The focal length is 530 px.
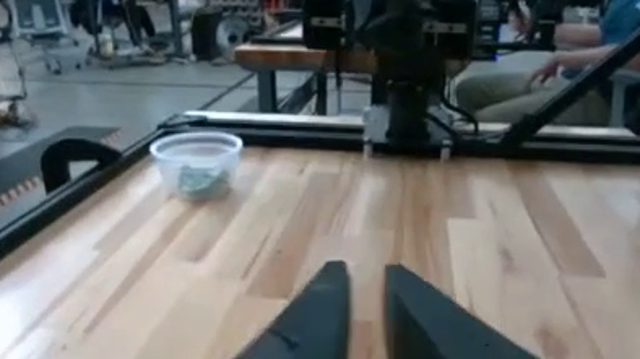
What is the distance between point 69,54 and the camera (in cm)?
538.4

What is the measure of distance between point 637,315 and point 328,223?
0.28 m

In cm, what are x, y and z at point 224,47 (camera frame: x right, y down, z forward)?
(-90.3, -124.8, 506.1)

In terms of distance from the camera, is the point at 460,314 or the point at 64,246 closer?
the point at 460,314

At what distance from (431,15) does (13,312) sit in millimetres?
468

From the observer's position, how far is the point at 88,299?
41.6 cm

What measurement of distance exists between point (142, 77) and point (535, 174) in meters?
4.74

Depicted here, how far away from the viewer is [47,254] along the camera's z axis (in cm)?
48.2

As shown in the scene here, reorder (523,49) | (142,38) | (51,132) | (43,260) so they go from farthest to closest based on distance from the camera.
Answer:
(142,38) → (51,132) → (523,49) → (43,260)

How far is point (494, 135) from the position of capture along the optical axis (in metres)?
0.71

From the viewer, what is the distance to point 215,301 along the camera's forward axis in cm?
41.3

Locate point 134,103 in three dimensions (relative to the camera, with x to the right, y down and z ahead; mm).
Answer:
(-1412, -577, 4024)

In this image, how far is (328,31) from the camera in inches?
23.52

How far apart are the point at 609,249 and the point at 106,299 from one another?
445 millimetres

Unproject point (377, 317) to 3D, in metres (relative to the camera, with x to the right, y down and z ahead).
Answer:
(0.044, 0.104, 0.394)

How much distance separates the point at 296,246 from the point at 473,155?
0.33 meters

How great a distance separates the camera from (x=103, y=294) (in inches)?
16.57

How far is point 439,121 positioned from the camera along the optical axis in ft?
2.41

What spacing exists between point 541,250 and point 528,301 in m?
0.09

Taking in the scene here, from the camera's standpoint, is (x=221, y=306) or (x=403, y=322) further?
(x=221, y=306)

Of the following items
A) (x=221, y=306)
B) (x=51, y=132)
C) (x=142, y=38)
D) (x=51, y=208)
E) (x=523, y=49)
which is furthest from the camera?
(x=142, y=38)

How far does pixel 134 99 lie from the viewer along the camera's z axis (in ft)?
13.55

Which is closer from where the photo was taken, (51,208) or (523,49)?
(51,208)
